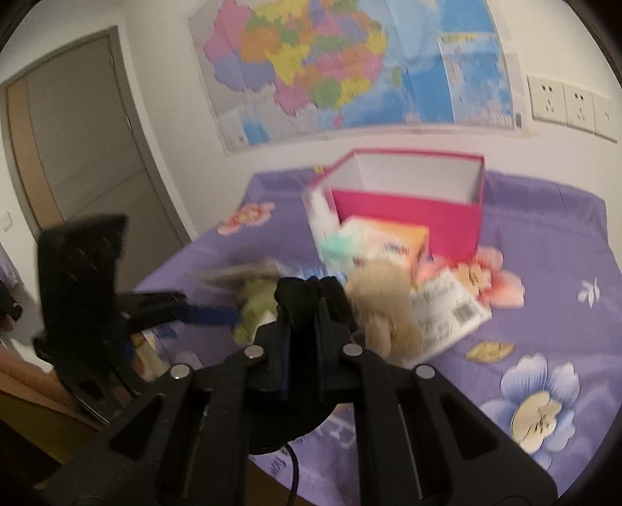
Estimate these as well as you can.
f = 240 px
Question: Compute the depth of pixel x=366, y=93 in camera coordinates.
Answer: About 0.438 meters

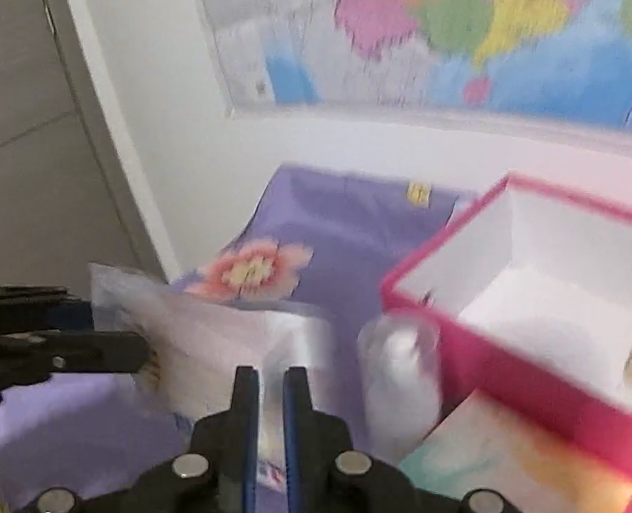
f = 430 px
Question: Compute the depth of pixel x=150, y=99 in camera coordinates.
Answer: About 1.053 meters

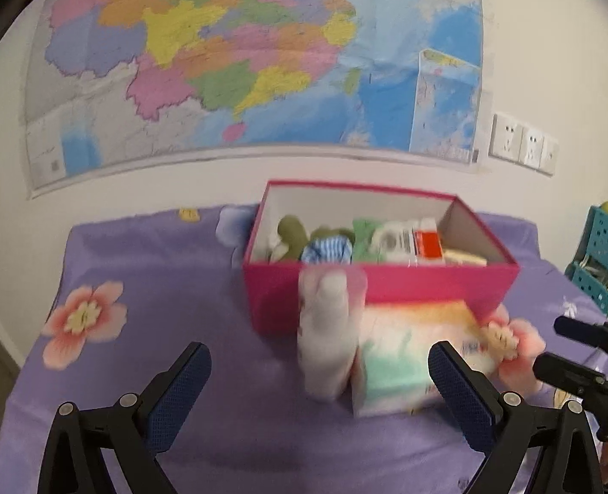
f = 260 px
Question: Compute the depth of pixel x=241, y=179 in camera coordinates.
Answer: About 0.397 meters

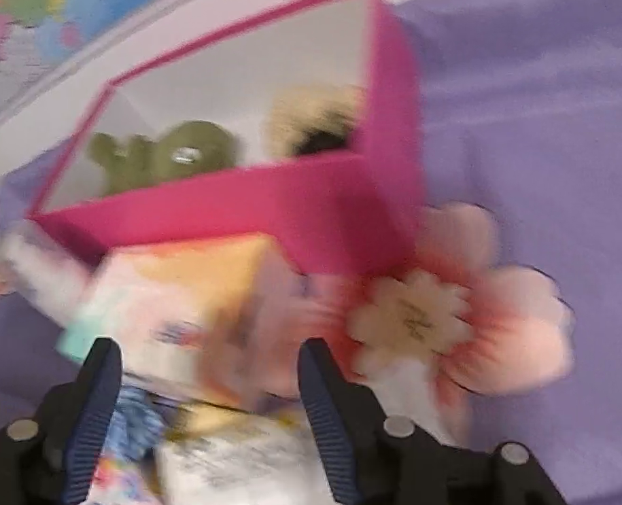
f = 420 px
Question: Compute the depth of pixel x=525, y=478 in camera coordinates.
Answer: About 0.068 meters

